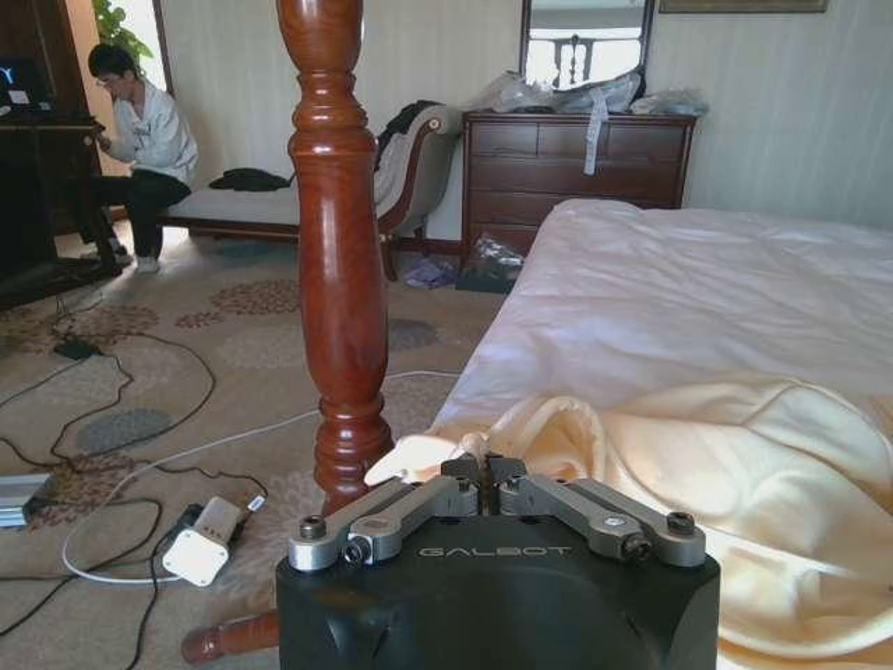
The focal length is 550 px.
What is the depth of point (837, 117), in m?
2.935
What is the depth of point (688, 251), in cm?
105.2
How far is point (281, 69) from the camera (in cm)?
351.5
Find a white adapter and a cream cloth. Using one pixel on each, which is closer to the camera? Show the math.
White adapter: pixel (197, 554), depth ≈ 104.2 cm
Cream cloth: pixel (779, 466), depth ≈ 27.6 cm
Depths: 27.6 < 104.2
Closer to the camera: cream cloth
